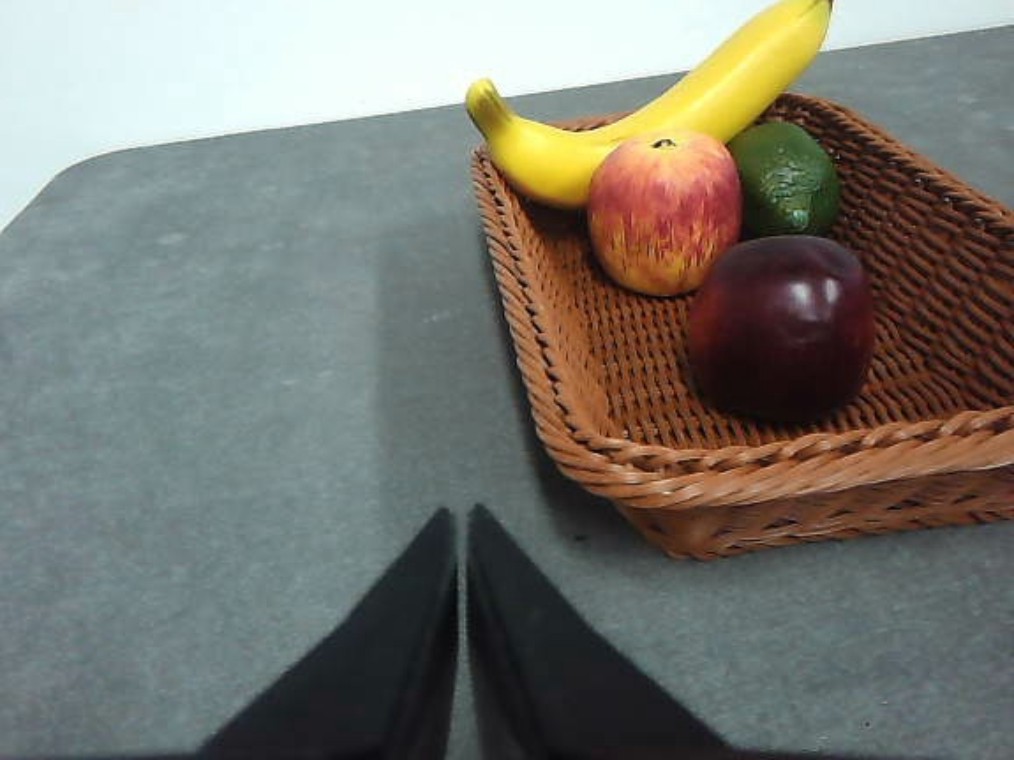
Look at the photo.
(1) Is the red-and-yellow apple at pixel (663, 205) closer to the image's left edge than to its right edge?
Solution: No.
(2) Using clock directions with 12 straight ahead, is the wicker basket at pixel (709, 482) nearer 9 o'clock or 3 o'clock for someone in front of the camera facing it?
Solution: 9 o'clock.
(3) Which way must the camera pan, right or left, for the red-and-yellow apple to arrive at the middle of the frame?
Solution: Right.
